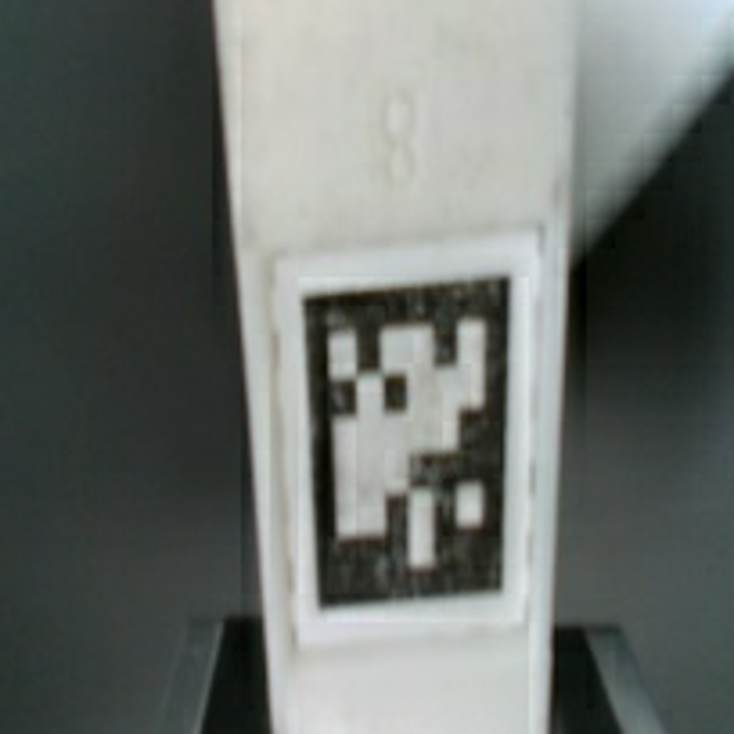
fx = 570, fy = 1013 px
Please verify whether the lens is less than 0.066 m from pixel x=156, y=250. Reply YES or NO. NO
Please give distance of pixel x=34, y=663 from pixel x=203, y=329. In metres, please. 0.055 m
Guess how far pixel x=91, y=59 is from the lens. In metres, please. 0.093 m
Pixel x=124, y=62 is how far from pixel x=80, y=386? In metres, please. 0.034 m
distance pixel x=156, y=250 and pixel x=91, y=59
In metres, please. 0.020 m
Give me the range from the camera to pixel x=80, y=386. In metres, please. 0.104 m
